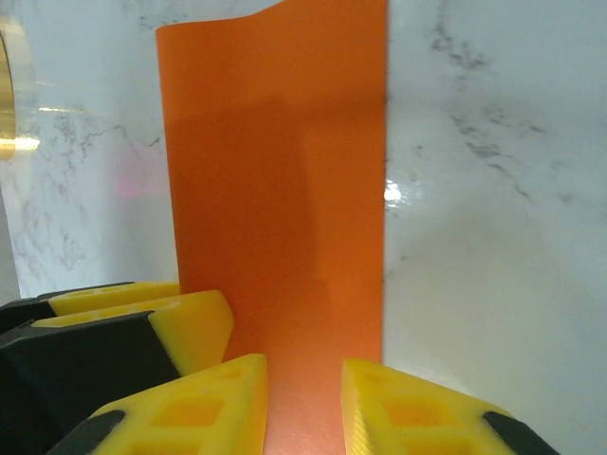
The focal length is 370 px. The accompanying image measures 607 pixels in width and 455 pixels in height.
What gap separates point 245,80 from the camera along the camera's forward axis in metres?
0.13

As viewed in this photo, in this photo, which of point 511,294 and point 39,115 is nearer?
point 511,294

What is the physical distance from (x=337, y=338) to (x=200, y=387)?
56 mm

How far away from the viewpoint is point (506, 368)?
0.279 feet

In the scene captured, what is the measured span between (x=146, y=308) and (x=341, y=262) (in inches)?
2.66

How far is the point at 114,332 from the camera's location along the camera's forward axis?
10.7 cm

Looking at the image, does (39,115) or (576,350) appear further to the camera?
(39,115)

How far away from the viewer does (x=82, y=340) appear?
10.2cm

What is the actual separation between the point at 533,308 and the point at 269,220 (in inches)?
3.24

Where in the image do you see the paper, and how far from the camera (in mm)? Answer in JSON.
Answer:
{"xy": [275, 171], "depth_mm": 126}

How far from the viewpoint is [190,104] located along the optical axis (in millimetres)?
145

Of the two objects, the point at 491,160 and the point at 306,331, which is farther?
the point at 306,331

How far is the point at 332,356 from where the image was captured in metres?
0.12

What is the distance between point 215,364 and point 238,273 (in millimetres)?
34

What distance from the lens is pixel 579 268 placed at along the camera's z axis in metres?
0.07

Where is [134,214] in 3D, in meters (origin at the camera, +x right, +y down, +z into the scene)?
(-0.097, -0.009, 0.213)

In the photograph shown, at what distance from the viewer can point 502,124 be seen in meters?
0.08

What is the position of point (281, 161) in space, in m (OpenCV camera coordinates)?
(-0.007, -0.023, 0.123)
